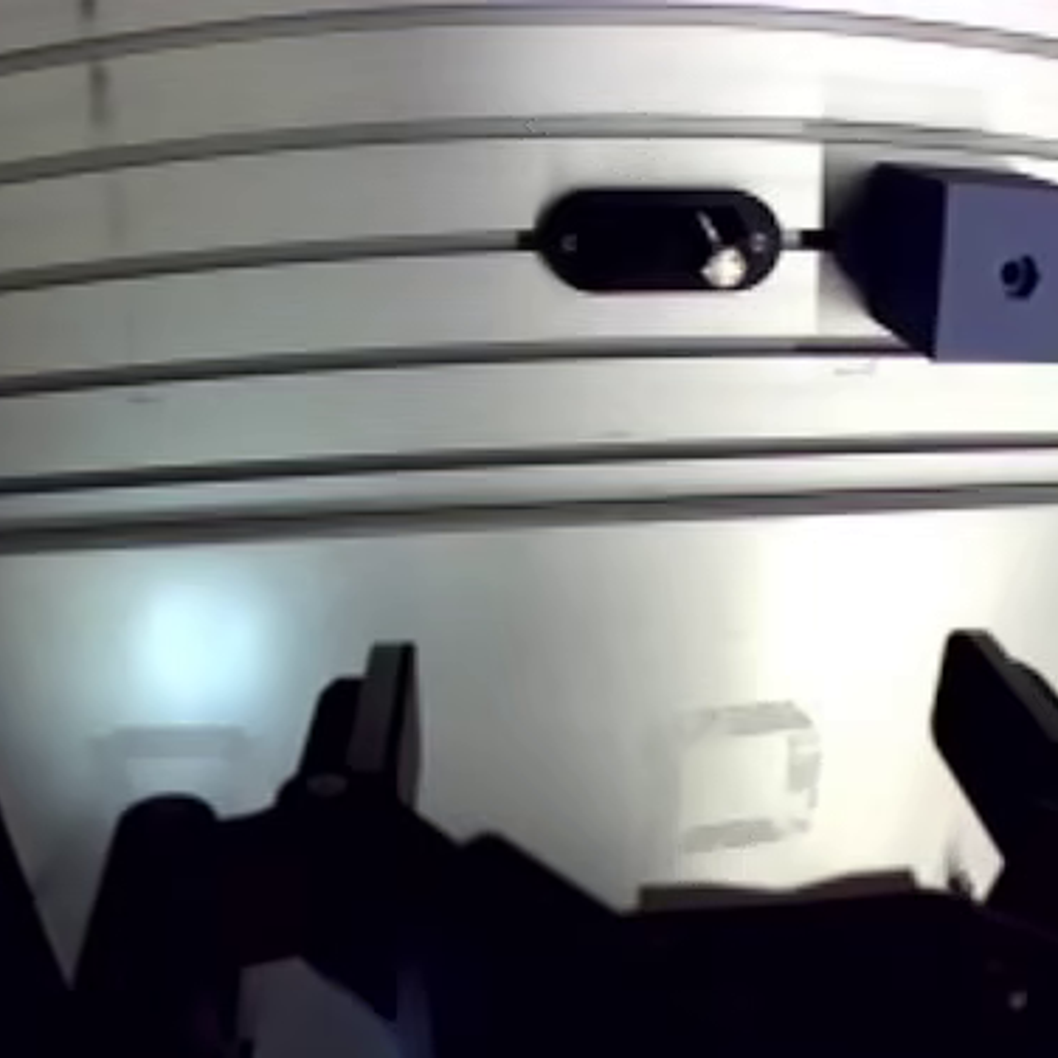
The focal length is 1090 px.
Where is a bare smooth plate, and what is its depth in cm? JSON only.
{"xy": [519, 645], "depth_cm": 52.7}
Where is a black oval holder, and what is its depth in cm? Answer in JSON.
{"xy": [659, 243], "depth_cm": 44.0}
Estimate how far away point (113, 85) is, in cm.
41.3
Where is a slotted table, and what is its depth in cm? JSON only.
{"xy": [434, 423], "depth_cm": 48.8}
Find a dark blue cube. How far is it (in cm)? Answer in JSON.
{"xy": [977, 260], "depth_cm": 39.3}
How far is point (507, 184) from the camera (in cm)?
44.2
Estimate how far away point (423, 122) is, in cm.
43.5
